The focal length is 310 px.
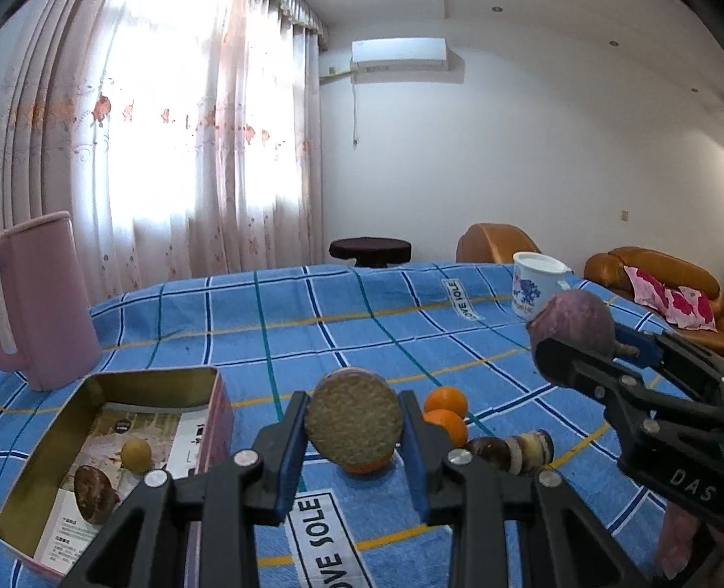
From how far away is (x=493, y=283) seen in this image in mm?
525

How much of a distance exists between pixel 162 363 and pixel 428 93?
8.831ft

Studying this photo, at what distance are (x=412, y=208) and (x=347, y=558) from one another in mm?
2554

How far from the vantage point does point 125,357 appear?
0.312 meters

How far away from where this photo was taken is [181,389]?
227mm

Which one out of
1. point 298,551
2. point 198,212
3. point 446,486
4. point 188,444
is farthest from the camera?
point 198,212

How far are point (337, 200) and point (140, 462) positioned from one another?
2.607m

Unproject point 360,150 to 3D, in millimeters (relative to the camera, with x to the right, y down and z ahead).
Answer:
(-6, -1243, 2433)

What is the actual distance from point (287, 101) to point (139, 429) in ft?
7.377

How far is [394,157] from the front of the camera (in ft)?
7.863

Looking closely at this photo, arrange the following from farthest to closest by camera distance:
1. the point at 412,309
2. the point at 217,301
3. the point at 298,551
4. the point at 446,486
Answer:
the point at 412,309
the point at 217,301
the point at 298,551
the point at 446,486

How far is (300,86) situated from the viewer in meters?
1.919

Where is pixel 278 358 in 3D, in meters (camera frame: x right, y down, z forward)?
(-0.095, 0.072, 0.331)

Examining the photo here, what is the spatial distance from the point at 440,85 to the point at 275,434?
2808 millimetres

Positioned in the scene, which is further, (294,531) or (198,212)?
(198,212)

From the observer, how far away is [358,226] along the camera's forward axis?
102.85 inches

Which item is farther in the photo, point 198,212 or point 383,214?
point 383,214

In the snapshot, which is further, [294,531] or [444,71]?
[444,71]

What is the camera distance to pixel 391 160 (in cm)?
241.0

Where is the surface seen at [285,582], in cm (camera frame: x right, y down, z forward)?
(-3.9, 14.8, 10.2)

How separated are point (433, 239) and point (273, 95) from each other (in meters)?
1.687

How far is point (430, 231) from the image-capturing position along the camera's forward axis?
2501 millimetres

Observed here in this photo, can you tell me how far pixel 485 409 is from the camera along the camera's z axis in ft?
0.815
